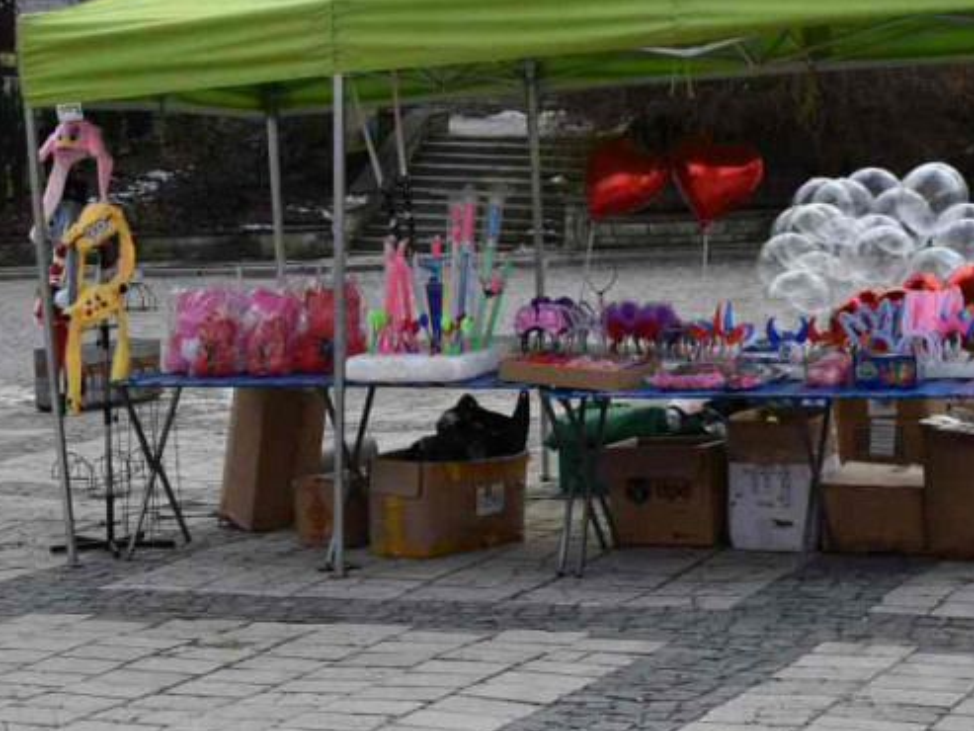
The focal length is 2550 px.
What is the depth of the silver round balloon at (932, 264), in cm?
1086.7
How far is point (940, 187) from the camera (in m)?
11.74
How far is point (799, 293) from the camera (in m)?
10.88
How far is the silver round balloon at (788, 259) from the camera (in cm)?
1121.1
